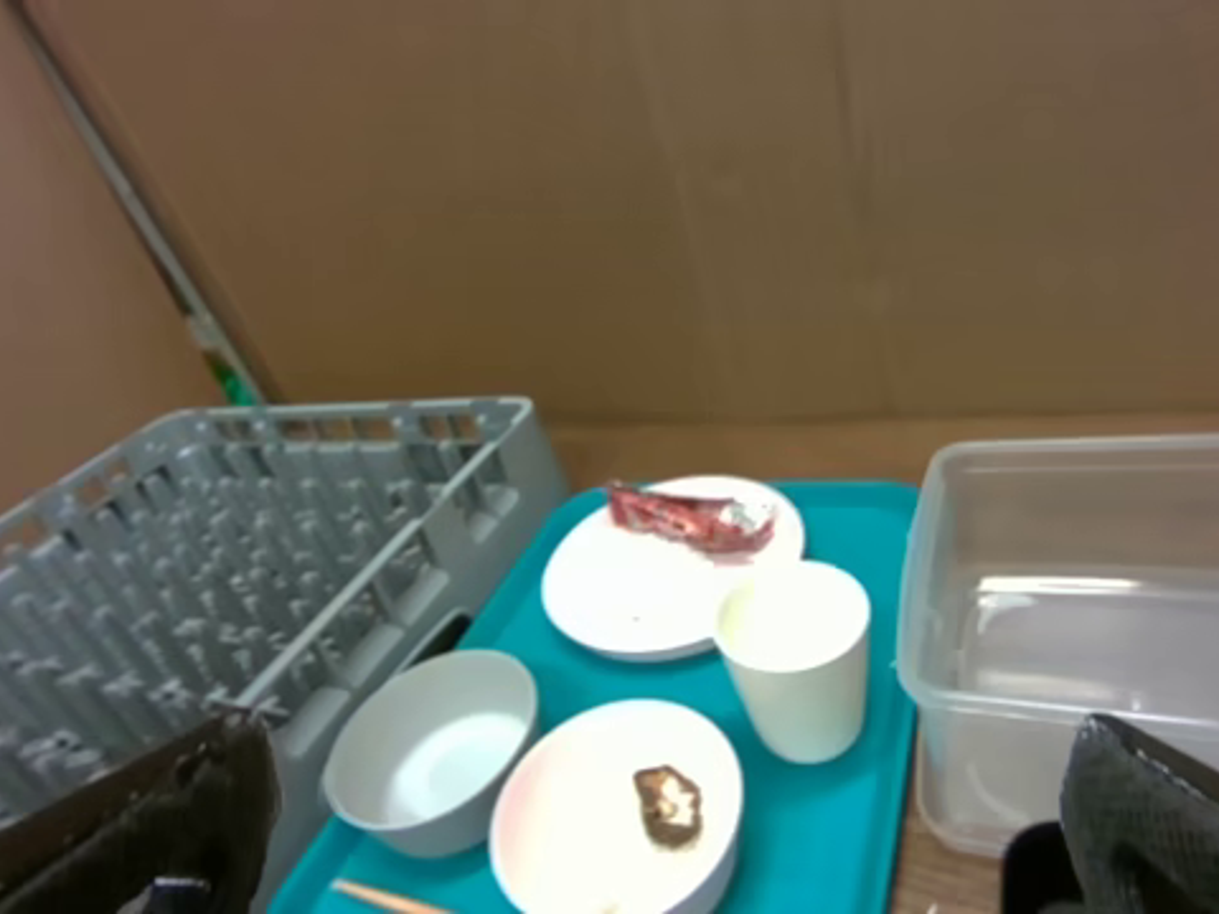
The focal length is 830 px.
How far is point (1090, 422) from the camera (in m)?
0.626
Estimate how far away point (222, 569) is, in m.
0.729
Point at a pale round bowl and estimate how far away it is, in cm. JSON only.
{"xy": [432, 740], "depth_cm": 50.0}
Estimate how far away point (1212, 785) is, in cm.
7.3
